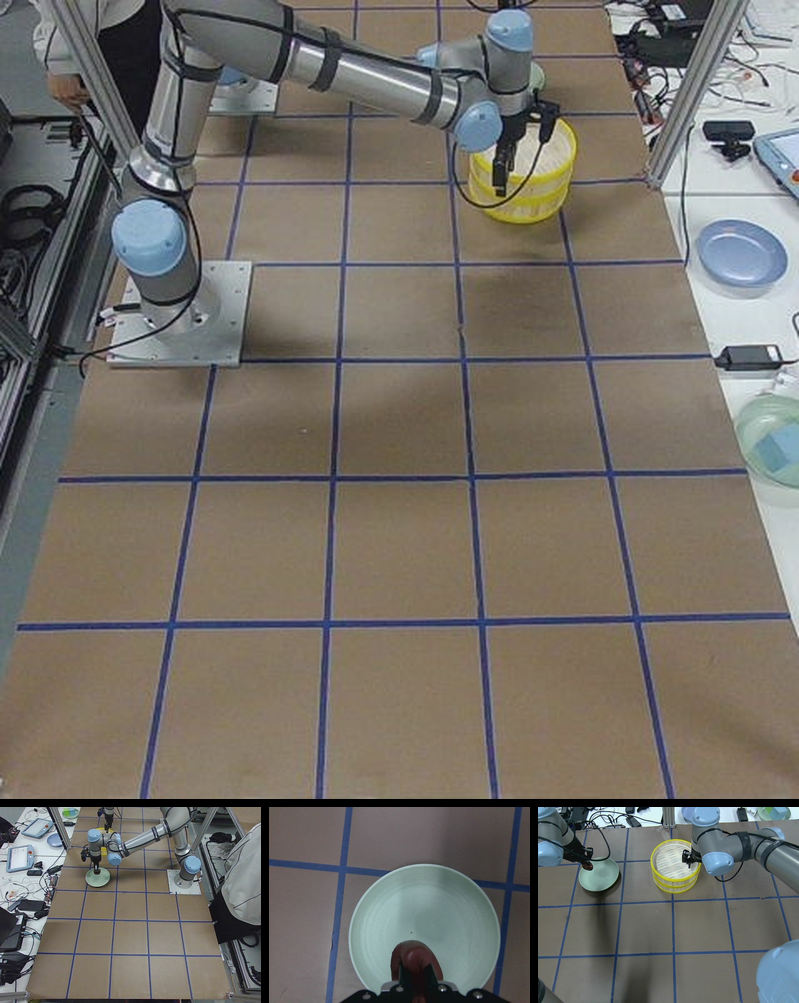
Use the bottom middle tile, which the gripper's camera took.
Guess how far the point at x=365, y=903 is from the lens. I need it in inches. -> The camera is 9.9 inches from the point at x=365, y=903.
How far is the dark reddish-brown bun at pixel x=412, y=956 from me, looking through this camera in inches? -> I'd estimate 6.0 inches.
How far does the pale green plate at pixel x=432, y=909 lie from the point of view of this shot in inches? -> About 10.5 inches.
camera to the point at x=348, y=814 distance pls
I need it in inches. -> It's 10.6 inches away.
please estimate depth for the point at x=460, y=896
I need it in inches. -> Roughly 10.4 inches.
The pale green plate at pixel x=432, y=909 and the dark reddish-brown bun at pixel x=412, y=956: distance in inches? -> That's roughly 5.0 inches.
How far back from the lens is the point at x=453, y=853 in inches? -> The camera is 10.6 inches from the point at x=453, y=853.
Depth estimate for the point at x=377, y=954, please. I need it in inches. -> Roughly 10.5 inches.
